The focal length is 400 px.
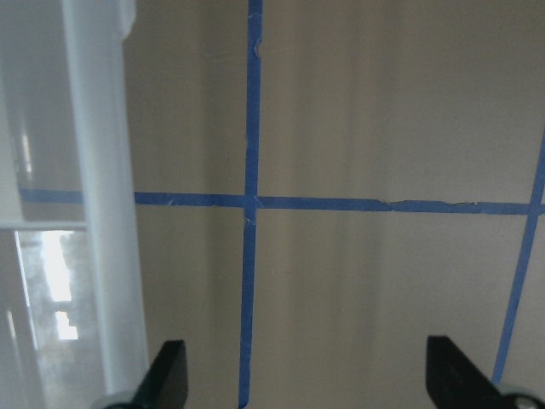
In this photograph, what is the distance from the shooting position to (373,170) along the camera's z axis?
12.27 inches

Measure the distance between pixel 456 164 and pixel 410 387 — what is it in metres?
0.211

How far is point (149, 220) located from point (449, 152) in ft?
0.793

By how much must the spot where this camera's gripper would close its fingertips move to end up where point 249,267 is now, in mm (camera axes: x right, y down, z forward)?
(-33, -5, 168)

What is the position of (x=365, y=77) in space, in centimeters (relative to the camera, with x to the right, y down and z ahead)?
(6.7, -9.4, 29.2)

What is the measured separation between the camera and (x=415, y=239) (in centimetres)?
33.0

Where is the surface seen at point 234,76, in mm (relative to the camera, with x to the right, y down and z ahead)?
(-29, -93, 287)

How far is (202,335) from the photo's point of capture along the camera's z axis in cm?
34.2

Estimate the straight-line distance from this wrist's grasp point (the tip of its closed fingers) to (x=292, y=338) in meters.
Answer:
0.198

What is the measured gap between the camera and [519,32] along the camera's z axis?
11.41 inches

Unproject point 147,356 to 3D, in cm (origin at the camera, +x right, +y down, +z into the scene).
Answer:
(-11.0, 13.2, 34.5)

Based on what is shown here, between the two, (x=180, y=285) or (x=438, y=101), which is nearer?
(x=438, y=101)

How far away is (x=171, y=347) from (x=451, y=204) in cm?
26.4

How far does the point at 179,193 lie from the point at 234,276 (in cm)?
8.2

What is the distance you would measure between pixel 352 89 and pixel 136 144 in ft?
0.545

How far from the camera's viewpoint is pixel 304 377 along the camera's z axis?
360 millimetres

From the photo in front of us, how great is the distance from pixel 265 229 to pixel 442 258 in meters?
0.153

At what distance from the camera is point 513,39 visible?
0.291m

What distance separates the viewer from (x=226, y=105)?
292 mm

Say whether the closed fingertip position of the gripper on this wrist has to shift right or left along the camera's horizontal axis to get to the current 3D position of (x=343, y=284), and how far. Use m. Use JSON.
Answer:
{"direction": "right", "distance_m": 0.047}

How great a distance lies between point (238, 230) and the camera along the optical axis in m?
0.319

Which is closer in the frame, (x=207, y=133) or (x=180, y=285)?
(x=207, y=133)

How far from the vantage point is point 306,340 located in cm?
35.0

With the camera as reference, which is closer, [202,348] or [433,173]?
[433,173]

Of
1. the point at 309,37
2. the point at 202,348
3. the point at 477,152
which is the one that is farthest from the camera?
the point at 202,348

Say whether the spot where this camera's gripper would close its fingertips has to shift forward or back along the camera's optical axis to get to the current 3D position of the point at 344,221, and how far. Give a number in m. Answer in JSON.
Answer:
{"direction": "forward", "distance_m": 0.162}

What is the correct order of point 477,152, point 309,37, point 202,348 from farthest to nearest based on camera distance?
point 202,348 > point 477,152 > point 309,37
